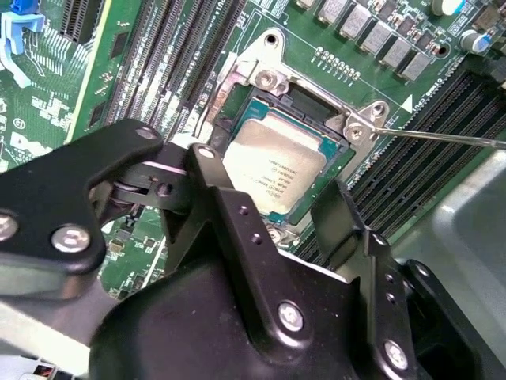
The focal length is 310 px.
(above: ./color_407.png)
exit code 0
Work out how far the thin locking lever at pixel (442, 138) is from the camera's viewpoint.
Approximately 10.8 cm.
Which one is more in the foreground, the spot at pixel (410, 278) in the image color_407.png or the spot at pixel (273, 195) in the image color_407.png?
The spot at pixel (410, 278) in the image color_407.png.
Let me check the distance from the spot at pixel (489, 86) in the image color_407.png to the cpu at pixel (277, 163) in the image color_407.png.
Approximately 9.2 cm.
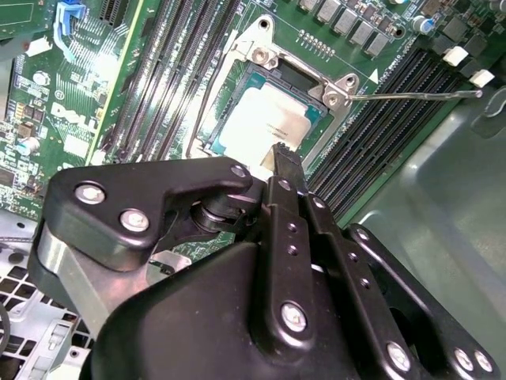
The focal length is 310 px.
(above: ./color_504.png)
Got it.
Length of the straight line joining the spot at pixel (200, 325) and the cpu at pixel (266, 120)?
Approximately 13.3 cm.
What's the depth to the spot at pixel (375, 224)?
Approximately 20.2 cm.
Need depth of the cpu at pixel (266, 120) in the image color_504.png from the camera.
Approximately 17.6 cm.
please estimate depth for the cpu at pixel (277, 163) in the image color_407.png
Approximately 14.3 cm.
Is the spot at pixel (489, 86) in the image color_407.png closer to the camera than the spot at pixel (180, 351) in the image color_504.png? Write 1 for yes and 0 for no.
0
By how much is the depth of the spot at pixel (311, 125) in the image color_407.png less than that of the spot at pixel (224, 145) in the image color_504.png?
4.6 cm.
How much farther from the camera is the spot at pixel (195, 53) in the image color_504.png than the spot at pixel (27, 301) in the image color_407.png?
10.6 cm.
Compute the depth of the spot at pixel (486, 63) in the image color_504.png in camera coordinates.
Approximately 16.6 cm.
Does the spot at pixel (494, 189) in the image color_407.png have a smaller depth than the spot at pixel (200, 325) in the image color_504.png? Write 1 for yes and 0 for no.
0
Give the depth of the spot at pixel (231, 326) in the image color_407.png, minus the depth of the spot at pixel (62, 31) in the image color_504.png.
-8.4 cm.
